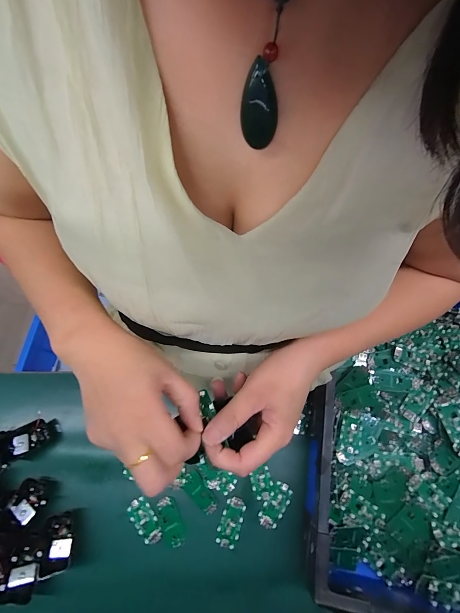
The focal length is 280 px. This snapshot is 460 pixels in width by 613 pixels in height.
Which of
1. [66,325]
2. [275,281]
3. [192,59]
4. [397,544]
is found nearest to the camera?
[192,59]

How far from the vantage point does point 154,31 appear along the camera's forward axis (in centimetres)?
11.4

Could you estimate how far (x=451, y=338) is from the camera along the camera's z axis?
474mm

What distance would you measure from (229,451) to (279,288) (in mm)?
136

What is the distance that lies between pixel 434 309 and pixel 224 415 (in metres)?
0.233

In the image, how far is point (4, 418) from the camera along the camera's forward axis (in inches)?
19.47

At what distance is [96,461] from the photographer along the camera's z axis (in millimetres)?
457

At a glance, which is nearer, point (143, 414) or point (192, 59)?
point (192, 59)

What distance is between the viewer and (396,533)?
389mm

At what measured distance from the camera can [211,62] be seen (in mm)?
118

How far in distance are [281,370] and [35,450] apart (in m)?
0.463

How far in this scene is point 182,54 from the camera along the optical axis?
4.64 inches

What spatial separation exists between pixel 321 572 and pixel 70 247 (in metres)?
0.441

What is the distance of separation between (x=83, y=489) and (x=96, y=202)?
47.4 centimetres

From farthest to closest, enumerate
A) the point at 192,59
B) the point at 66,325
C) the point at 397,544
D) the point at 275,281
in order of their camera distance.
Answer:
the point at 397,544 > the point at 66,325 > the point at 275,281 > the point at 192,59

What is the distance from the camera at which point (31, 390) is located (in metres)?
0.542

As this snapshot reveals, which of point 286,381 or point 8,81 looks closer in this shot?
point 8,81

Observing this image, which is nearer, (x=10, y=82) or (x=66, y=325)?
(x=10, y=82)

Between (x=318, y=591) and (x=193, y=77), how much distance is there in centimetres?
48.7

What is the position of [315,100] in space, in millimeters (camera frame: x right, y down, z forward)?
(37, -89, 122)

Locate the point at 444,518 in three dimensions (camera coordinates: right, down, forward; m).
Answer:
(0.291, 0.288, 0.383)

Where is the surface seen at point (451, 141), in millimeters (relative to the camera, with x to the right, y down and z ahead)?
(80, -60, 103)

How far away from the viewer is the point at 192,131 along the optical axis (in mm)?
137
